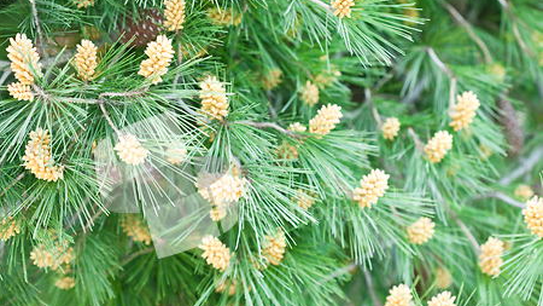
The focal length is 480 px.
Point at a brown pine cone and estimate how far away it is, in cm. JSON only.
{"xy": [144, 28], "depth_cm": 45.0}
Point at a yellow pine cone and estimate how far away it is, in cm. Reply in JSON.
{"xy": [41, 157], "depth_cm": 37.6}
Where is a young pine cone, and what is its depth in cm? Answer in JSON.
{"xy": [23, 58], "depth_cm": 34.8}
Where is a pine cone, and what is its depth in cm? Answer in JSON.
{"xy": [511, 125], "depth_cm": 68.4}
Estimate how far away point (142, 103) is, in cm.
37.7
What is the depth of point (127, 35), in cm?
46.4
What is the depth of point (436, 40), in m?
0.685
